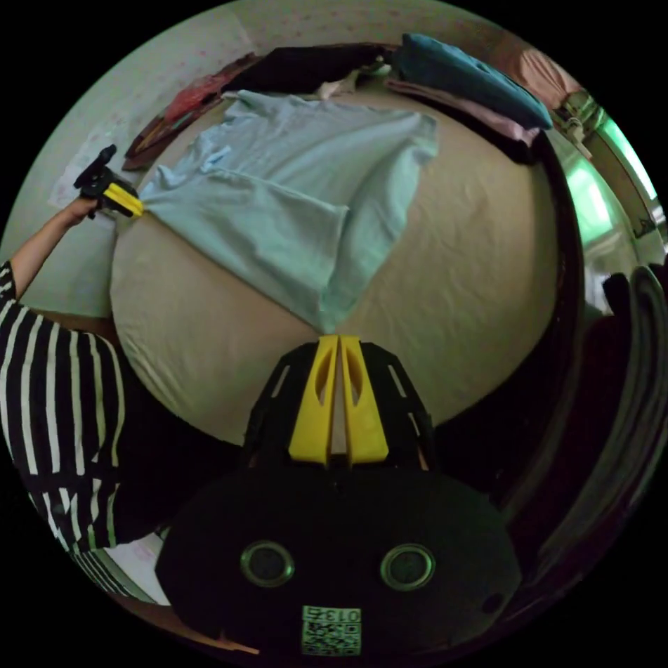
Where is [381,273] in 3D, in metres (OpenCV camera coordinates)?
(0.043, -0.055, 0.173)

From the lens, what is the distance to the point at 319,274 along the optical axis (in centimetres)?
18.3

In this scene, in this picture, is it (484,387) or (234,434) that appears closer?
(484,387)

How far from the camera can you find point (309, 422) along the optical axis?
6.8 cm

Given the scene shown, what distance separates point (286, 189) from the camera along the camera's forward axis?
198mm

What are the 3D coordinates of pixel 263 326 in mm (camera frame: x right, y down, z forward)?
(-70, -8, 190)

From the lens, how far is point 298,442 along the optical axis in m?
0.061

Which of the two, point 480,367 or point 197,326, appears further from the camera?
point 197,326

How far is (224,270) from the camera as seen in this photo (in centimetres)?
20.3

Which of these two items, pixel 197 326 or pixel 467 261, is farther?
pixel 197 326

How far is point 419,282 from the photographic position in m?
0.167

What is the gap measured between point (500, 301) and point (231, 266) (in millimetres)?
287

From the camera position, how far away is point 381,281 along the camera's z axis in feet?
0.566

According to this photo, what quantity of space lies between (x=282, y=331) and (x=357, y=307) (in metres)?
0.074

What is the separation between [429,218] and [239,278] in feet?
0.689

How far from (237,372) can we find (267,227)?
0.530 ft

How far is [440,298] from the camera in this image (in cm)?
16.3

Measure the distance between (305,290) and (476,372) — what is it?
180 mm

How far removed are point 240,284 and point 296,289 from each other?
2.62 inches

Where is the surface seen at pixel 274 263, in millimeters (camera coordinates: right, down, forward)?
(-60, -72, 191)

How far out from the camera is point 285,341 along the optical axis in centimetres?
18.5
